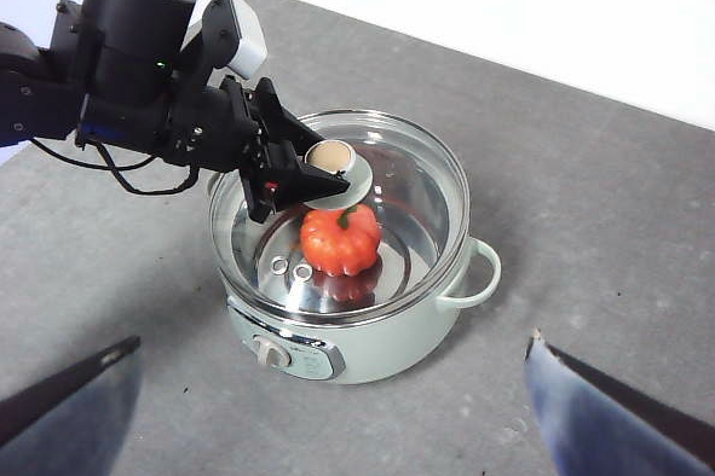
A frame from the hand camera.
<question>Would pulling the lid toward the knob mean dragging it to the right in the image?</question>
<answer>no</answer>
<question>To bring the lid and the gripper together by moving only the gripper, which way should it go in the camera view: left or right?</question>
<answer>right</answer>
